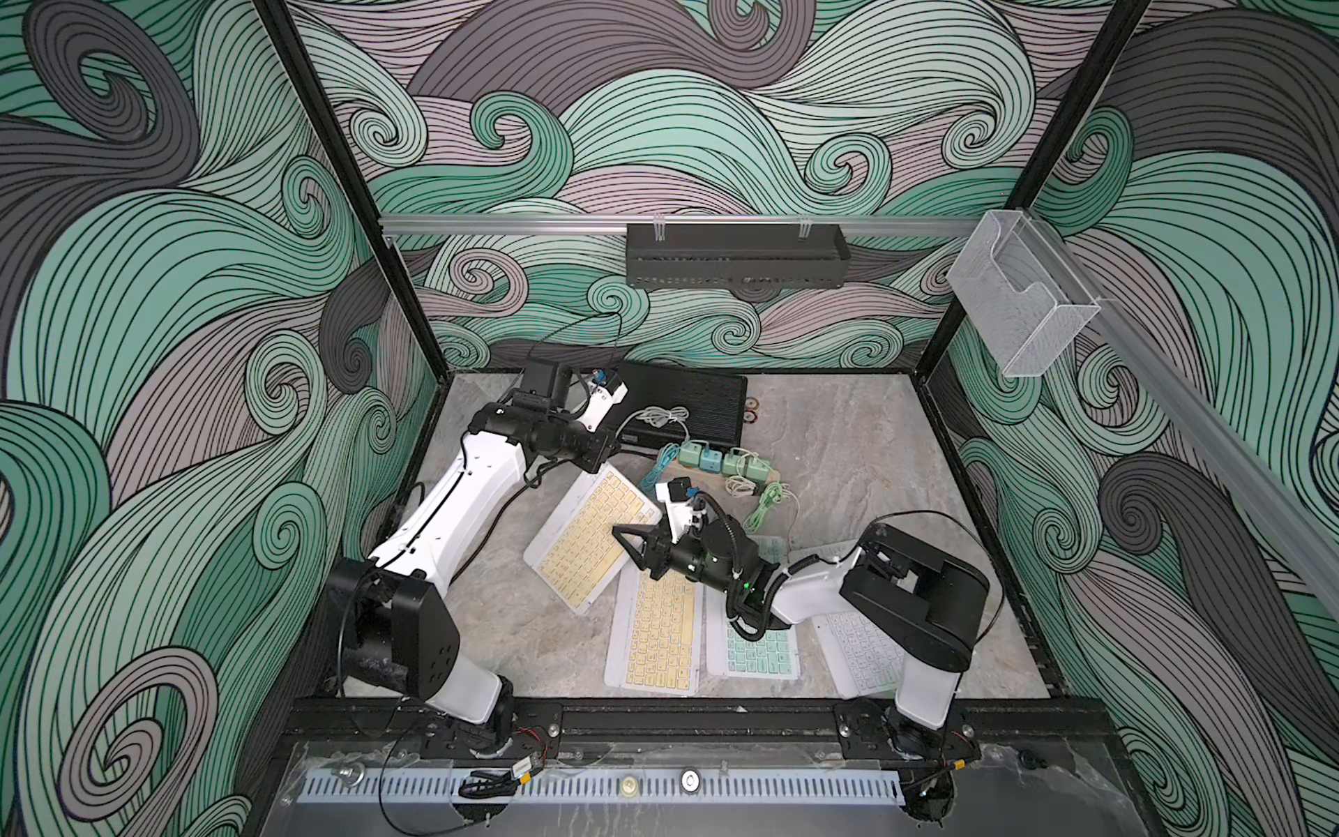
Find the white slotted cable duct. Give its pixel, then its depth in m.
(314, 785), 0.710 m
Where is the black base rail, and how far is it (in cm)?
(323, 722), 77.0 cm
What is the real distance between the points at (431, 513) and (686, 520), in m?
0.380
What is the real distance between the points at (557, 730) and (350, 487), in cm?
55.9
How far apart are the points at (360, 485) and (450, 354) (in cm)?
40.7
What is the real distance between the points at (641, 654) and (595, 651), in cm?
7.5
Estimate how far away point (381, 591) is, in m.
0.465
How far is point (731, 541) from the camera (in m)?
0.626
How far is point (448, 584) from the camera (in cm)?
47.0
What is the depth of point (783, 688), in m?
0.791
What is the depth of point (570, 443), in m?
0.696
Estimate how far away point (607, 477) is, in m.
0.822
